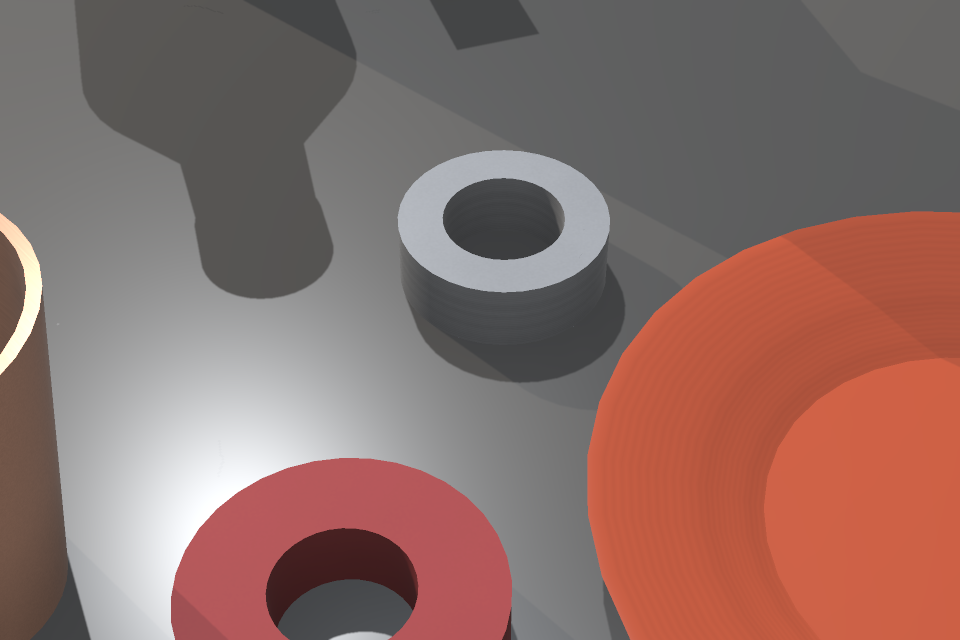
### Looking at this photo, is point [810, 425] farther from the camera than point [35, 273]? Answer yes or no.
yes

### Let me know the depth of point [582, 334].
Point [582, 334] sits about 413 mm away.

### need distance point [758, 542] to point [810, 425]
About 40 mm.

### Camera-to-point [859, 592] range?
I'd say 351 mm.

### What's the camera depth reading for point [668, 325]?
Point [668, 325] sits about 392 mm away.

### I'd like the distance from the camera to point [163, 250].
435 mm, roughly.

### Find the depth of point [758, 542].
Maybe 360 mm.

